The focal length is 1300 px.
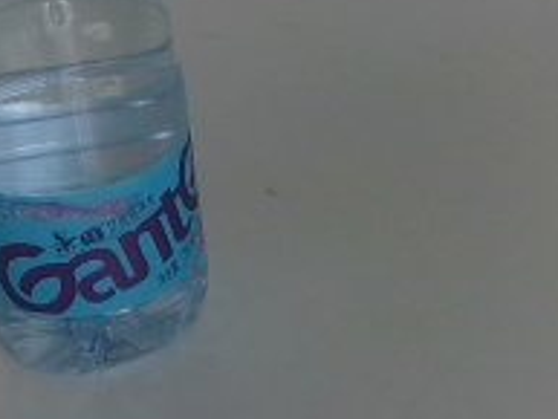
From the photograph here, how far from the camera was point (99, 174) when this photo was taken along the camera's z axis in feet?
1.063

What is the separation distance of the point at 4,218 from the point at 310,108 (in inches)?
7.70

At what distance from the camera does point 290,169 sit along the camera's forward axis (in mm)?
458

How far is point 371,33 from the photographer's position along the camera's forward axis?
1.816ft

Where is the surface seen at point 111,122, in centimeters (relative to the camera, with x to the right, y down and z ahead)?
(-4.1, -2.1, 32.4)

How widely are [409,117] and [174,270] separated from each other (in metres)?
0.168

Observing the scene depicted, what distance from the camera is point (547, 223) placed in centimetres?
41.6

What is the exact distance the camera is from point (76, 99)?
320 mm

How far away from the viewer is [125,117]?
1.068 feet

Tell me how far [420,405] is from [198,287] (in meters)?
0.071

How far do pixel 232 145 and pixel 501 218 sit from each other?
0.107 metres

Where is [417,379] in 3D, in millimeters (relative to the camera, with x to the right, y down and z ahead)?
(38, 46, 352)

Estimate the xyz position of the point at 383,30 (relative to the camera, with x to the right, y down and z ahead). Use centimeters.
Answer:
(4.4, -7.5, 55.6)

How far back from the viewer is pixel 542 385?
1.137 ft

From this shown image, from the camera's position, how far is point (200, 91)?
516 millimetres

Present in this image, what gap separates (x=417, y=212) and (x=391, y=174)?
2.6 centimetres

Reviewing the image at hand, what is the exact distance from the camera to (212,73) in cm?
52.9
